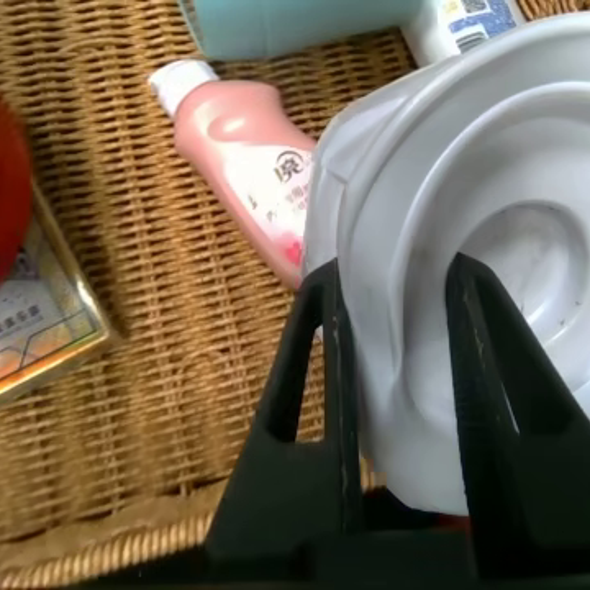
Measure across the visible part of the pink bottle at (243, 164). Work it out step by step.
Real span: about 4.4 cm
Edges: (213, 189), (294, 125)
Span in the image = sqrt((294 - 213)^2 + (189 - 125)^2) = 103 px
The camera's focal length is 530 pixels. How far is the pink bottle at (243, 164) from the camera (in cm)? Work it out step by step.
Depth = focal length * real span / span in the image = 530 * 4.4 / 103 = 22.6 cm
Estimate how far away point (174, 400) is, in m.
0.23
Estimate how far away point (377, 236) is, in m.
0.11
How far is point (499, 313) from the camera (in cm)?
10.4
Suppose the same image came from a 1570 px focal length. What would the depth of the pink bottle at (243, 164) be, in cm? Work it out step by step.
Depth = focal length * real span / span in the image = 1570 * 4.4 / 103 = 67.1 cm
